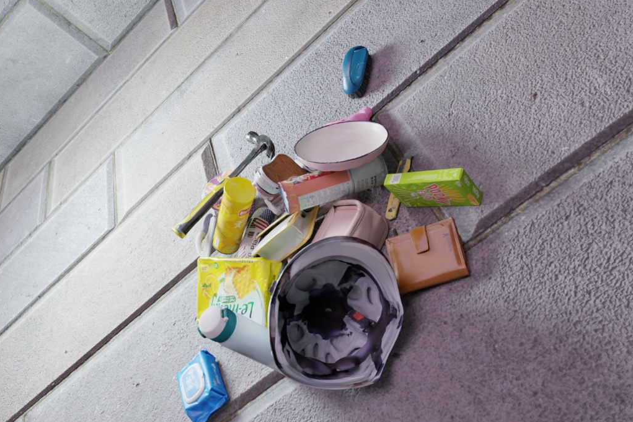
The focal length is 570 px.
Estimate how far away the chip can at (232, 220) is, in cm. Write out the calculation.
Edge pixels: (242, 177), (226, 254)
Actual size parallel to the image plane ≈ 18.2 cm
Apparent size = √((242 - 226)² + (254 - 177)²) = 79 px
Depth = focal length · actual size / apparent size = 570 · 18.2 / 79 = 131.3 cm
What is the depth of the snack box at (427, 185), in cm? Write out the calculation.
Edge pixels: (387, 189), (477, 186)
Actual size parallel to the image plane ≈ 16.3 cm
Apparent size = √((477 - 387)² + (189 - 186)²) = 90 px
Depth = focal length · actual size / apparent size = 570 · 16.3 / 90 = 103.2 cm
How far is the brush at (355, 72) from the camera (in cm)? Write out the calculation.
Edge pixels: (357, 45), (357, 98)
Actual size parallel to the image plane ≈ 12.7 cm
Apparent size = 98 - 45 = 53 px
Depth = focal length · actual size / apparent size = 570 · 12.7 / 53 = 136.6 cm
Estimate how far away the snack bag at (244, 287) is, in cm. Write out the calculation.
Edge pixels: (196, 267), (281, 267)
Actual size parallel to the image plane ≈ 18.3 cm
Apparent size = 281 - 196 = 85 px
Depth = focal length · actual size / apparent size = 570 · 18.3 / 85 = 122.7 cm
